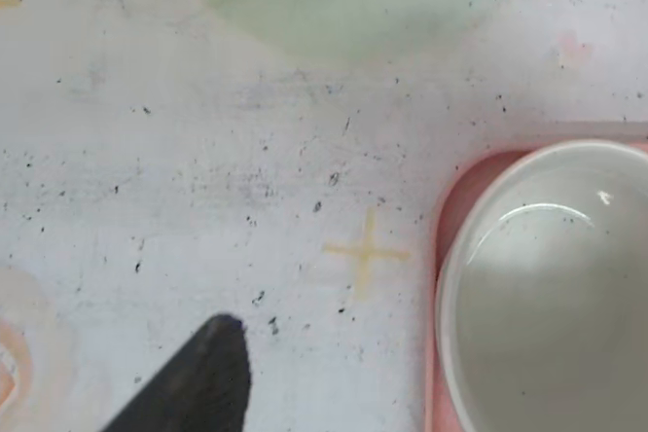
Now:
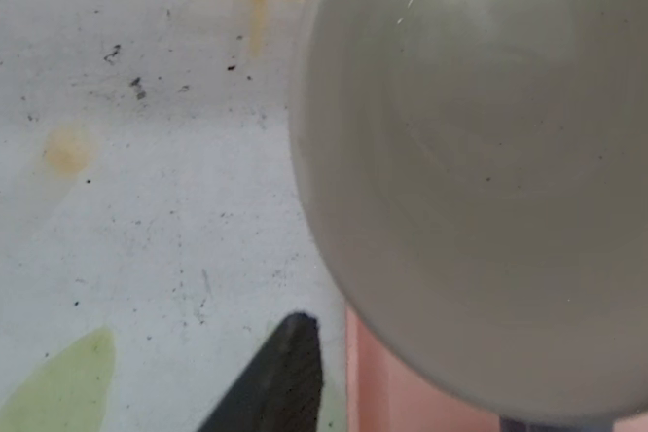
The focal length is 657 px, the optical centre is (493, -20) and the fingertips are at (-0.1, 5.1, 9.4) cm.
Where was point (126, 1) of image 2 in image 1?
[271, 258]
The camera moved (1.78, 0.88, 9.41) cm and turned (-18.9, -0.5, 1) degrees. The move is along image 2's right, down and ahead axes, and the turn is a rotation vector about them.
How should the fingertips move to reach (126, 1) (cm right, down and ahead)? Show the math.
In image 1: (271, 258)
Lens distortion: small
Without the rotation = (271, 258) rotated by (18.9, 0.5, -1) degrees = (297, 29)
Parallax in x = 297 - 126 = 171 px
Pixels from centre = 297 - 493 = -196 px
Depth = (focal length · move right - pixels from centre · move ahead) / parallax = (657 · 1.78 - (-196) · 9.41) / 171 = (1169.46 - (-1844.36)) / 171 = 3013.82 / 171 = 17.6 cm
Right of the camera = (x - centre x) · depth / focal length = (126 - 493) · 17.6 / 657 = -9.8 cm
Down from the camera = (y - centre y) · depth / focal length = (1 - (-20)) · 17.6 / 657 = 0.6 cm
Offset = (right, down, depth) - fingertips = (-9.8, 0.6, 17.6) - (-0.1, 5.1, 9.4) = (-9.7, -4.5, 8.2) cm
Between the fingers? no
